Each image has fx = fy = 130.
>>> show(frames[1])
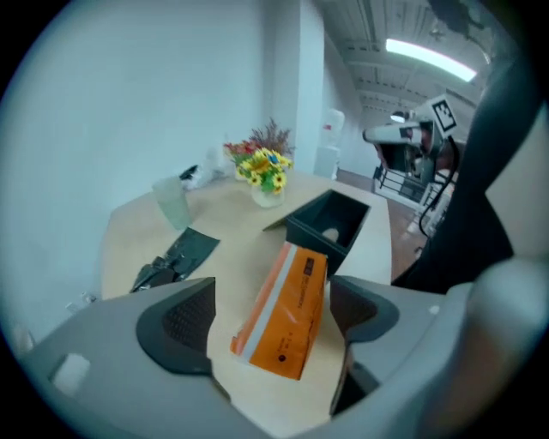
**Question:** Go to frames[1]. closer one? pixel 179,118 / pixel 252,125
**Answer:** pixel 179,118

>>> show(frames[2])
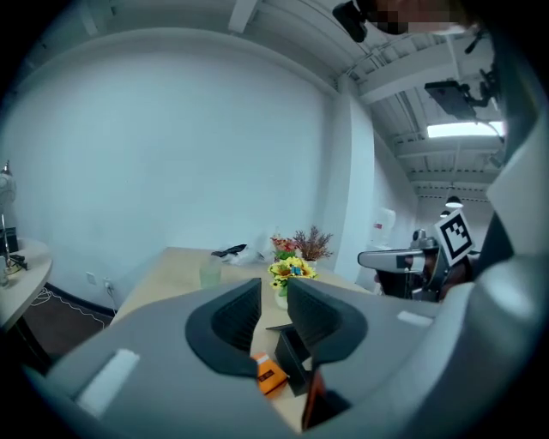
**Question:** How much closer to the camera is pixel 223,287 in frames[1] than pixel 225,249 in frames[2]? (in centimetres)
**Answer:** 60.1 centimetres

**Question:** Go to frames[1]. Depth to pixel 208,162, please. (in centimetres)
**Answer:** ~70.2 centimetres

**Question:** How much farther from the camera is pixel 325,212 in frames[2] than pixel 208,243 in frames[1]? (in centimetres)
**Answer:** 91.5 centimetres

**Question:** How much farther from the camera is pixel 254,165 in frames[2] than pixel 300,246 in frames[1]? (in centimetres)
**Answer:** 58.8 centimetres

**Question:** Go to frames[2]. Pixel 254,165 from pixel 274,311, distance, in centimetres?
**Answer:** ~83.1 centimetres

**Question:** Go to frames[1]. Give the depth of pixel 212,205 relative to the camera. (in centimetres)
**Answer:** ~41.4 centimetres

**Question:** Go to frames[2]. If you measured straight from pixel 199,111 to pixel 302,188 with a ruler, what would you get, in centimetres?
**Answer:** ~94.8 centimetres

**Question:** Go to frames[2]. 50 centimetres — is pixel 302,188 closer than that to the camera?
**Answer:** no

